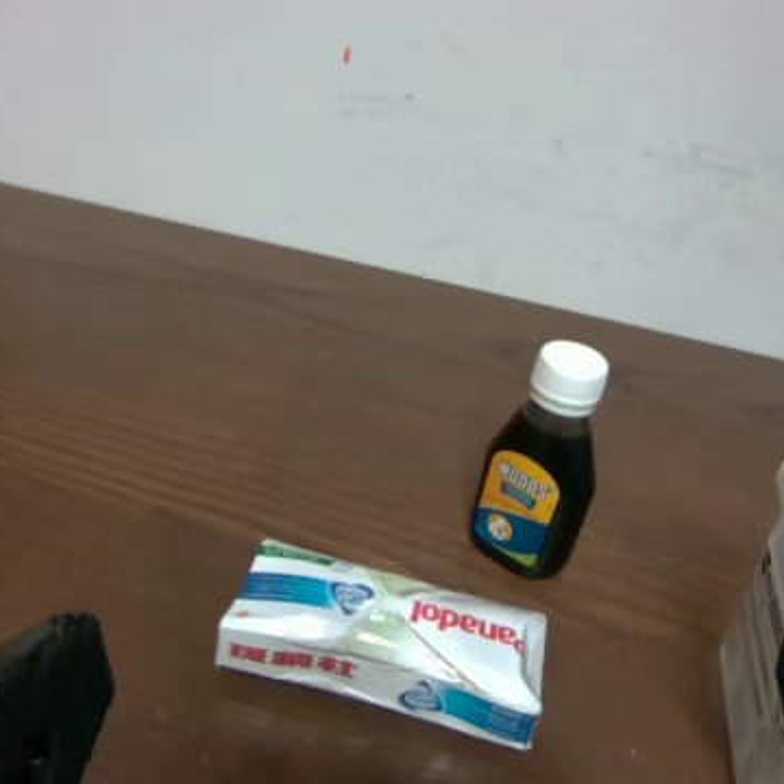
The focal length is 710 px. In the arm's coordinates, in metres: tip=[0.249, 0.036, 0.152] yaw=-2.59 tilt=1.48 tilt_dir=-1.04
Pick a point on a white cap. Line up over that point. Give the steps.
White cap: at (565, 382)
Going straight down, the gripper lands: below the image
Gap right in the image ~ 0.068 m
Gap up in the image ~ 0.186 m
Image right, in the arm's axes = (cos(yaw), sin(yaw)) = (cos(-2.59), sin(-2.59)) = (-0.852, -0.524)
Image up, in the arm's axes = (-sin(yaw), cos(yaw)) = (0.524, -0.852)
Move = gap right * image right + gap up * image up = 0.068 * (-0.852, -0.524) + 0.186 * (0.524, -0.852) = (0.040, -0.194) m
Goal = tip + move = (0.249, 0.036) + (0.040, -0.194) = (0.289, -0.158) m
Length of the move = sqrt(0.040**2 + (-0.194)**2) = 0.198 m
Lined up already (within 0.02 m)? 0.198 >= 0.02, so no
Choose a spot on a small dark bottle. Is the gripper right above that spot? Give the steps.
Small dark bottle: at (536, 491)
Going straight down, the gripper lands: below the image
Gap right in the image ~ 0.070 m
Gap up in the image ~ 0.182 m
Image right, in the arm's axes = (cos(yaw), sin(yaw)) = (cos(-2.59), sin(-2.59)) = (-0.852, -0.524)
Image up, in the arm's axes = (-sin(yaw), cos(yaw)) = (0.524, -0.852)
Move = gap right * image right + gap up * image up = 0.070 * (-0.852, -0.524) + 0.182 * (0.524, -0.852) = (0.036, -0.192) m
Goal = tip + move = (0.249, 0.036) + (0.036, -0.192) = (0.285, -0.156) m
Length of the move = sqrt(0.036**2 + (-0.192)**2) = 0.195 m
Lined up (within 0.02 m)? 0.195 >= 0.02, so no
